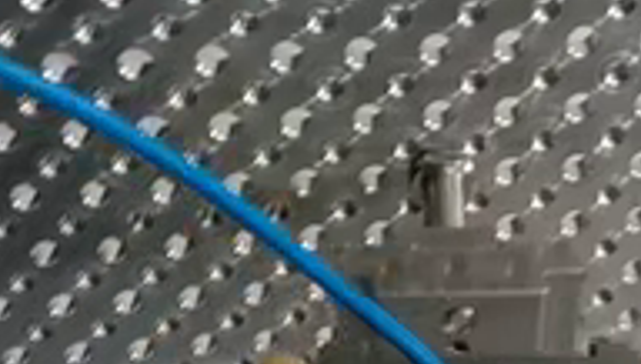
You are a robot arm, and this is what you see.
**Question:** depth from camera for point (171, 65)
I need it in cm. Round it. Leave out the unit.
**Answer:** 28

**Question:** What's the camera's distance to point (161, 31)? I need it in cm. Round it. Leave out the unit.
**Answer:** 28

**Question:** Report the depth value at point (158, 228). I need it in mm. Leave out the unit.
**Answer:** 311

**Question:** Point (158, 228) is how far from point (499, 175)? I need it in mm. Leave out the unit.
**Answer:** 103

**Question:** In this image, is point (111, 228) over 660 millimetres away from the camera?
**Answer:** Nope

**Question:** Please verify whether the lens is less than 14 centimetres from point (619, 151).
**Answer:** Nope

